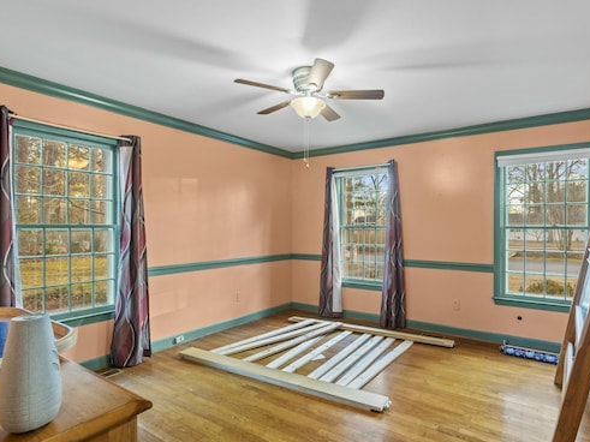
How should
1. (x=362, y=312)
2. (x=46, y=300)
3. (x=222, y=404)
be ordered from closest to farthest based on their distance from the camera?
1. (x=222, y=404)
2. (x=46, y=300)
3. (x=362, y=312)

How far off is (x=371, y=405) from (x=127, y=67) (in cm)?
315

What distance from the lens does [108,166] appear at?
3.69m

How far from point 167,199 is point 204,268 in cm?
97

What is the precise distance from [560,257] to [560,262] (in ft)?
0.17

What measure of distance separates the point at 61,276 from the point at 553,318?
16.1ft

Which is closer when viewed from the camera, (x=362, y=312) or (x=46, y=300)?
(x=46, y=300)

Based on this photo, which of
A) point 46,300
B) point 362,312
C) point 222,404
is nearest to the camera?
point 222,404

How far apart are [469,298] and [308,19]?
139 inches

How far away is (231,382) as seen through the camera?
3.03m

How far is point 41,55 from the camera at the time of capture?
268cm

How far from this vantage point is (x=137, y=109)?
3738 millimetres

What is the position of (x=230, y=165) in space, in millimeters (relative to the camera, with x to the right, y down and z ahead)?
(-852, -742, 4754)

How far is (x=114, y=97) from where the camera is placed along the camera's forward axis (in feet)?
11.5

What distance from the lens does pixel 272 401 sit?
2678 millimetres

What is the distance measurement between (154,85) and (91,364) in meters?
2.62

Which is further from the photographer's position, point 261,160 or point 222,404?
point 261,160

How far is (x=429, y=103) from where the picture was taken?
340cm

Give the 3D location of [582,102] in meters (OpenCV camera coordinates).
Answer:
(2.78, -1.14, 3.23)

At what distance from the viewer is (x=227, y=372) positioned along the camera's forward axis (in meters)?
3.23

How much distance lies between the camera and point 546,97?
316 centimetres

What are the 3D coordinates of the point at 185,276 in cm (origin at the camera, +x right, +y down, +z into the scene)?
(-127, 66, 420)

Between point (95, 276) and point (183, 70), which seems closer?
point (183, 70)
